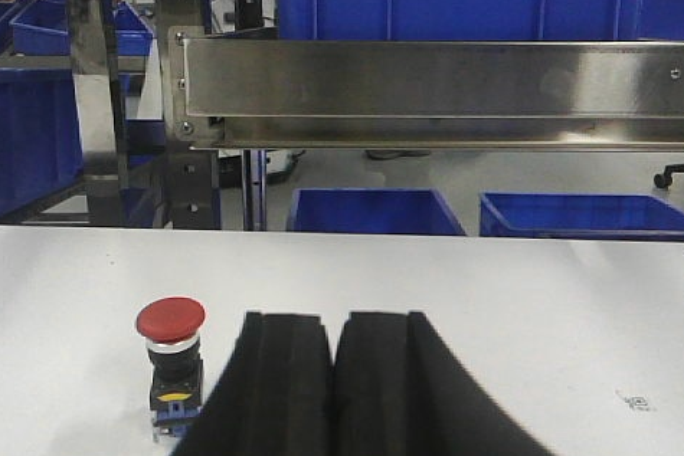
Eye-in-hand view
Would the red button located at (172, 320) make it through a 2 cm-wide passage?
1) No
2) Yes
1
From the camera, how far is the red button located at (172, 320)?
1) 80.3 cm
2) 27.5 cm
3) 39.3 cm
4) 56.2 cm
3
